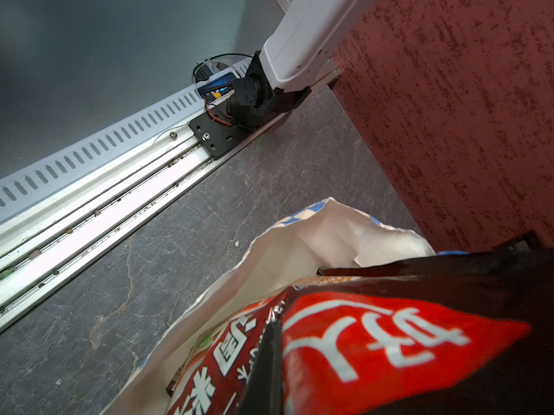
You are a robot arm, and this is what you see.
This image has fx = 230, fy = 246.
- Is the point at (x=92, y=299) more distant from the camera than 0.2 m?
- yes
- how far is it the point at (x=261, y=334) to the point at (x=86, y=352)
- about 0.317 m
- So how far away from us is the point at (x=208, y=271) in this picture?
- about 0.365 m
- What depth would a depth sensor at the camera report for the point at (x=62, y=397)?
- about 0.270 m
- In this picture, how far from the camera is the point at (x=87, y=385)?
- about 0.281 m
